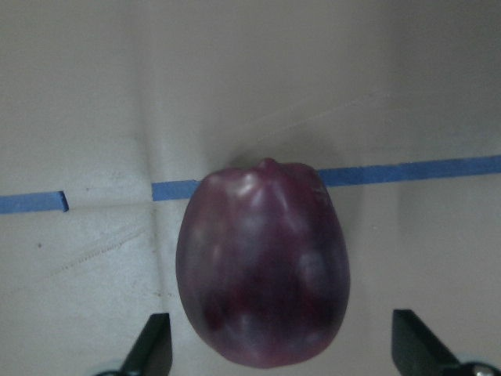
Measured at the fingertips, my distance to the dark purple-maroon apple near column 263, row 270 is 2.8 cm.
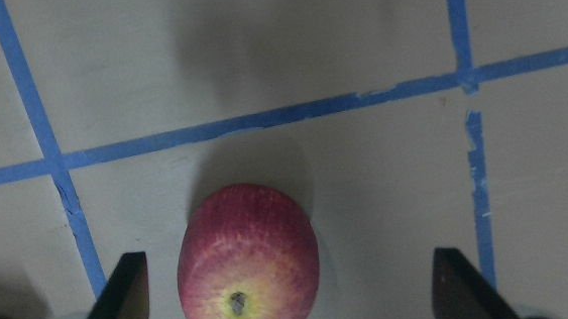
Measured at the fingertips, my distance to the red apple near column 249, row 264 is 6.5 cm.
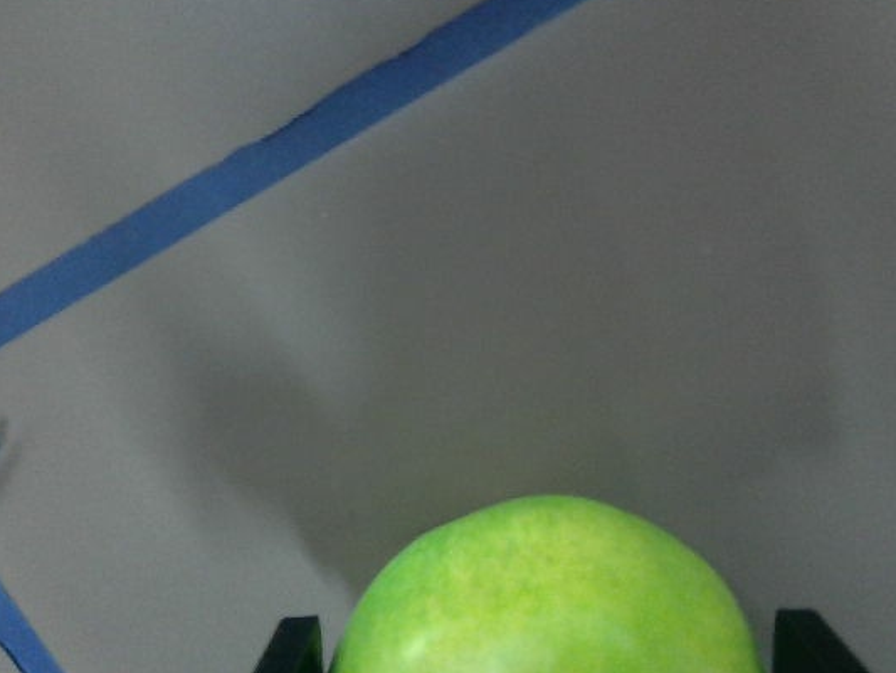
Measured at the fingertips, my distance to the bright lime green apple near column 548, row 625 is 3.1 cm.
